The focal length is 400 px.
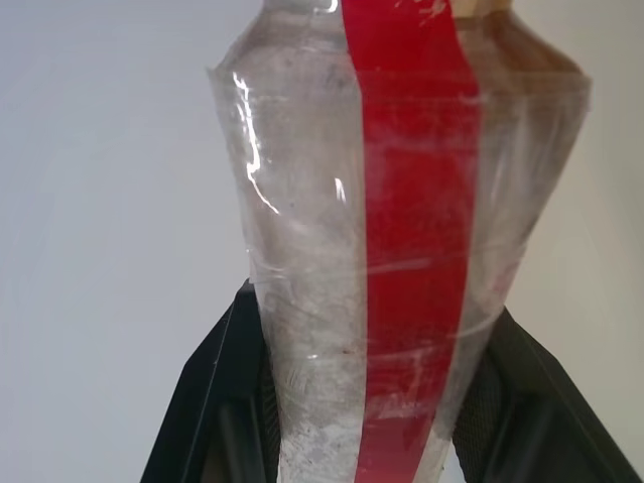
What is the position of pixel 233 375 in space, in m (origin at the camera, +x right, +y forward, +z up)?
(-0.014, 0.063, -0.021)

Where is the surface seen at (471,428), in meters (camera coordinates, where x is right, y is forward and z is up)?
(0.026, 0.069, -0.033)

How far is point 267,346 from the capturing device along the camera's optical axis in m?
0.069

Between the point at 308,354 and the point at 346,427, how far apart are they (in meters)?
0.016

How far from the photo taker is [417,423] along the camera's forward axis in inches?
2.74

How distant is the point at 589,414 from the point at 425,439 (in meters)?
0.027

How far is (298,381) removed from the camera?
6.8 cm

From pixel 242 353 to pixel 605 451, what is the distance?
0.057m

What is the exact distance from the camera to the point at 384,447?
7.2 centimetres

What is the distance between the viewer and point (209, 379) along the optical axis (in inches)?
2.48

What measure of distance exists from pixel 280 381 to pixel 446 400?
1.14 inches

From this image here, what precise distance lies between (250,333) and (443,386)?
0.034 meters

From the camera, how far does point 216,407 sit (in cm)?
6.0

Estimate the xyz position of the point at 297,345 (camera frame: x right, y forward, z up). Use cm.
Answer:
(-0.4, 6.7, -1.7)

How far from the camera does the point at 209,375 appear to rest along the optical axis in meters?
0.064

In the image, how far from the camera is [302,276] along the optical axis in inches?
2.55

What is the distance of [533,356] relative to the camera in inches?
2.60
